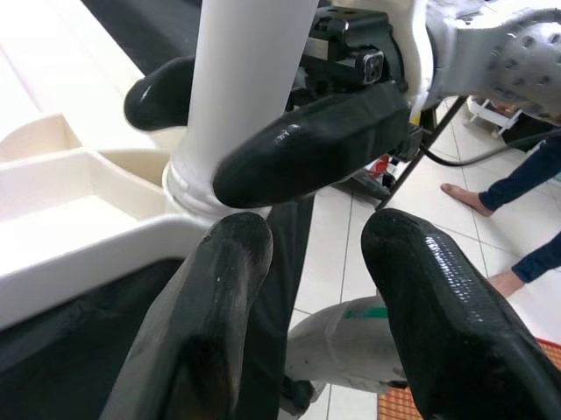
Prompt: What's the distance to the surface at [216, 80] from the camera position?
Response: ~13.4 centimetres.

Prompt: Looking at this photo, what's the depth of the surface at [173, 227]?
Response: ~16.5 centimetres.

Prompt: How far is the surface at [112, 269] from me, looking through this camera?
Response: ~15.7 centimetres.

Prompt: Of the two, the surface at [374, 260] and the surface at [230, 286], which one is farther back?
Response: The surface at [374, 260].

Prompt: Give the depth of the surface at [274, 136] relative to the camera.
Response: ~10.9 centimetres.

